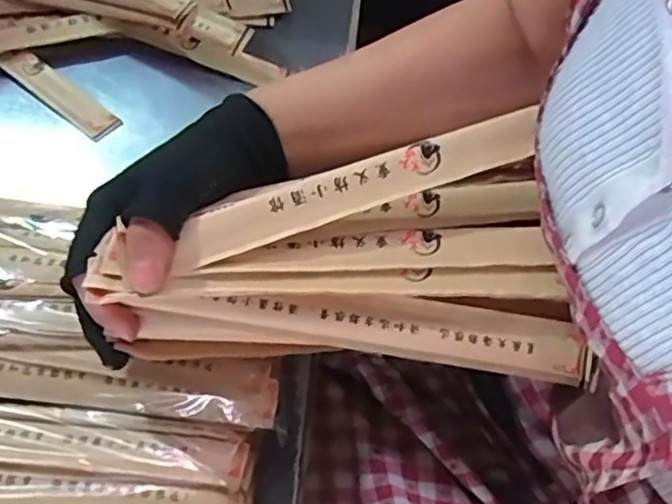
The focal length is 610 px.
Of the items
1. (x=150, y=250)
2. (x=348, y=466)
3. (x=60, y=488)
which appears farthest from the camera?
(x=348, y=466)

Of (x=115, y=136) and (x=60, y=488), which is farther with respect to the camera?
(x=115, y=136)

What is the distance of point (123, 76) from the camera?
1.817 feet

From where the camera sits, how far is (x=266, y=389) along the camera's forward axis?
369 millimetres

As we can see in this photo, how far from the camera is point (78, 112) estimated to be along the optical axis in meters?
0.53

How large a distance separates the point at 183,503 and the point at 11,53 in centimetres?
42.3

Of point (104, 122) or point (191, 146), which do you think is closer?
point (191, 146)

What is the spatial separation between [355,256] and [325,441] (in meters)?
0.16

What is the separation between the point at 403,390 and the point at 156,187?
0.696 feet

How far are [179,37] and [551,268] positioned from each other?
0.41 meters

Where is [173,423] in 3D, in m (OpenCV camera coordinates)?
(-0.096, 0.101, 0.363)

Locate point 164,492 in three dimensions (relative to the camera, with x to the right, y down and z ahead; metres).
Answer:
(-0.095, 0.134, 0.341)

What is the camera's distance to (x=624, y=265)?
232mm

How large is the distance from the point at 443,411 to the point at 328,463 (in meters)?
0.09

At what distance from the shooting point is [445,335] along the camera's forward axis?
0.32m

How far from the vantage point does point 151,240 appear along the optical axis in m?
0.30

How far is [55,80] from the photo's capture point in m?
0.54

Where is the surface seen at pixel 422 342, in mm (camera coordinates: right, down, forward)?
(46, 49, 323)

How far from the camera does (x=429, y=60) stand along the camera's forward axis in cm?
38.5

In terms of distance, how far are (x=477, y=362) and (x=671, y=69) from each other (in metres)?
0.18

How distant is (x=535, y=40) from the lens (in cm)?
37.7

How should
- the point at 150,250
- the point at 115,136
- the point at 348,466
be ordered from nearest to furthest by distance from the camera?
the point at 150,250 → the point at 348,466 → the point at 115,136

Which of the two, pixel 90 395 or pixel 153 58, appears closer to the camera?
pixel 90 395
